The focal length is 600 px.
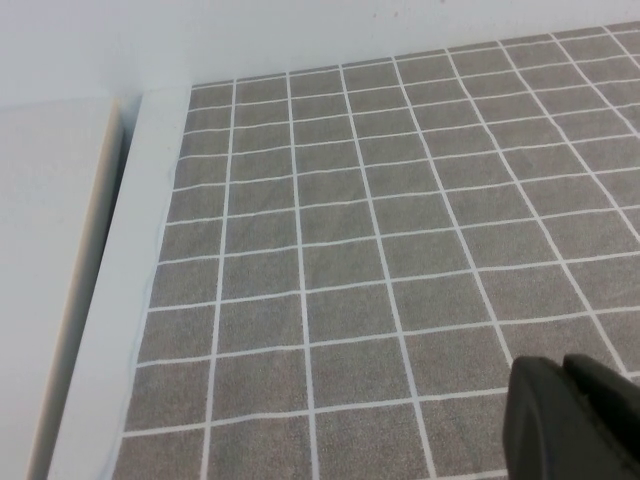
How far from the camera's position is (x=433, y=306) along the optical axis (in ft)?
1.091

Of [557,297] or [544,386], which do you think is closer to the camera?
[544,386]

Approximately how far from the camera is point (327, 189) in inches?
16.73

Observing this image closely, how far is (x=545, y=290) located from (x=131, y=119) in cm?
41.3

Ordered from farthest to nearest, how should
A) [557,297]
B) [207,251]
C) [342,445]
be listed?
[207,251], [557,297], [342,445]

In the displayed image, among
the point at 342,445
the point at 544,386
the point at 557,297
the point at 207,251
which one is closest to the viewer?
the point at 544,386

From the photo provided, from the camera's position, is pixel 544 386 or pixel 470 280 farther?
pixel 470 280

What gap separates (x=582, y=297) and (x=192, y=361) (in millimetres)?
211

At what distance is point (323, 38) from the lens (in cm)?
55.6

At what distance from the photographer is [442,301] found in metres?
0.334

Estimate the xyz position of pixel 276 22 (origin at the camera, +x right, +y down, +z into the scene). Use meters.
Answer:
(-0.036, -0.202, 0.541)

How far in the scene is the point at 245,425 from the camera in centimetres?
28.9

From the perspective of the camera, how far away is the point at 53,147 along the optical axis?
50.9 cm

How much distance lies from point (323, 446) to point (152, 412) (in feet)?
0.289

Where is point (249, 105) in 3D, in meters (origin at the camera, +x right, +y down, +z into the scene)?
(-0.059, -0.126, 0.531)

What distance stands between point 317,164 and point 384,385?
20.3 cm

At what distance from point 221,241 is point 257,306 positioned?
0.067m

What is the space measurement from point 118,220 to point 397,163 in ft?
0.664

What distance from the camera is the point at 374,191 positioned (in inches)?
16.46

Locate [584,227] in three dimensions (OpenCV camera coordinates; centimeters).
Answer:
(16.1, -1.3, 36.7)

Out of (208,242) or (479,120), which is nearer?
(208,242)

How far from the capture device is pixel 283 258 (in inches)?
14.78

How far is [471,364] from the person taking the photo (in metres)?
0.301
